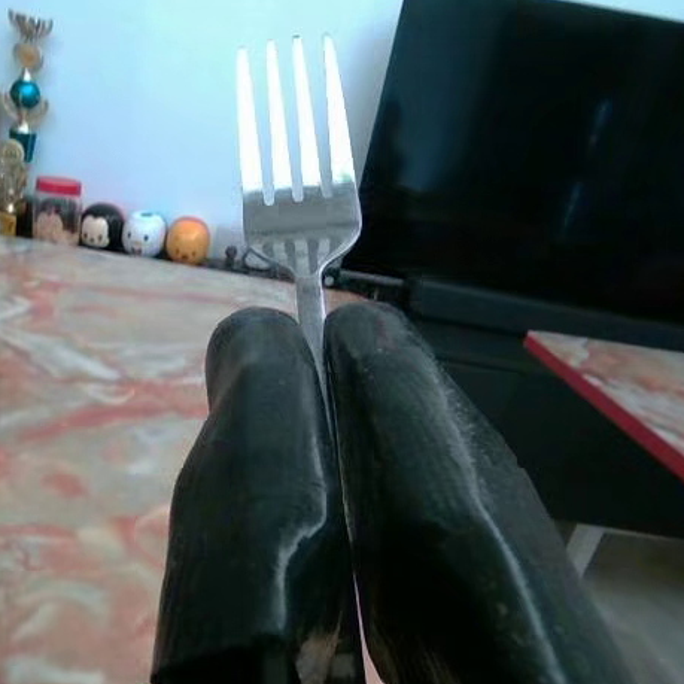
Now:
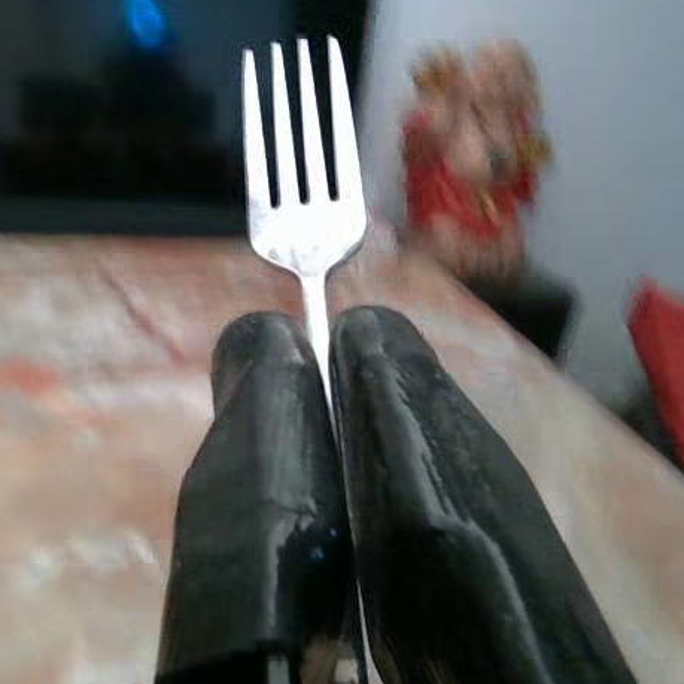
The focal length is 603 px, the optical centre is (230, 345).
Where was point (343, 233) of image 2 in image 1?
moved
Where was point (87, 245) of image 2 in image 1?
hidden
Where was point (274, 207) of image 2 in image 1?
moved
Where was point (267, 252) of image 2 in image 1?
moved
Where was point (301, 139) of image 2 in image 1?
moved
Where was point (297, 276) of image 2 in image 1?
moved
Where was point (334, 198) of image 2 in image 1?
moved
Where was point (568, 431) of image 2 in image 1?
out of view
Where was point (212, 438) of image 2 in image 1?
on the gripper
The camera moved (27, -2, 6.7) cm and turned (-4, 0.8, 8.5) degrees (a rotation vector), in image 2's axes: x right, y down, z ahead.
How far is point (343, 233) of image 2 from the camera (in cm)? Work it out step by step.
Same point in image 1: it moved, so can't triangulate
Depth ≈ 11.5 cm
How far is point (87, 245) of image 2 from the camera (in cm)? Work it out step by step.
Same point in image 1: hidden, so can't triangulate
Depth ≈ 79.6 cm
